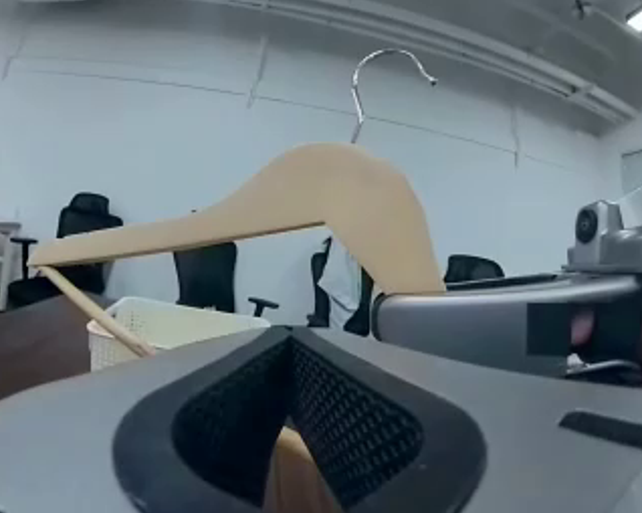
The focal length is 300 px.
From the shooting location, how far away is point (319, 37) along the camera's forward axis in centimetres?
221.3

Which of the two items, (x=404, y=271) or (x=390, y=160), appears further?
(x=390, y=160)

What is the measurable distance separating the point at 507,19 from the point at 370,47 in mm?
1502

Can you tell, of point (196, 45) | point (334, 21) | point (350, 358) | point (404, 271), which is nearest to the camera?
point (350, 358)

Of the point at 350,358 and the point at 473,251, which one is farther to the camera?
the point at 473,251

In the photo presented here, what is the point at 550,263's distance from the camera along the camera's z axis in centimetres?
261.1

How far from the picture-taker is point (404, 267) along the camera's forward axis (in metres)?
0.146

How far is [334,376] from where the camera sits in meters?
0.094

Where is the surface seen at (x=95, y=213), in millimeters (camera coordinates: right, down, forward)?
(-1672, -250, 1909)

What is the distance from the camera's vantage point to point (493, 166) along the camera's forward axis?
250.9 centimetres

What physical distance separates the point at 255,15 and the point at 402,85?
4.889 feet

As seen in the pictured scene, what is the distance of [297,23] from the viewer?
2.172 meters

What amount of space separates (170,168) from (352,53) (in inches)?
72.94

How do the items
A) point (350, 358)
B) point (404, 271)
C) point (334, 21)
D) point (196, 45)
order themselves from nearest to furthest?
point (350, 358) → point (404, 271) → point (334, 21) → point (196, 45)

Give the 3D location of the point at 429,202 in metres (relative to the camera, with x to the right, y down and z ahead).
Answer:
(0.887, -0.410, 2.426)

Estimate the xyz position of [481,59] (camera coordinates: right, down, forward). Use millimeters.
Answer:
(1381, -1528, 2037)

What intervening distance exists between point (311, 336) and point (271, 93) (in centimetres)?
250.2

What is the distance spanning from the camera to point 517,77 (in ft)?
7.013

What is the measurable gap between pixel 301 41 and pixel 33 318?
265.3 cm

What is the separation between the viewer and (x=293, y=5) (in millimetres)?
1713

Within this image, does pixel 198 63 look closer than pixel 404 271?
No

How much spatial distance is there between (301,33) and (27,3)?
3.151 metres

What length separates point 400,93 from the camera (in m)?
2.350
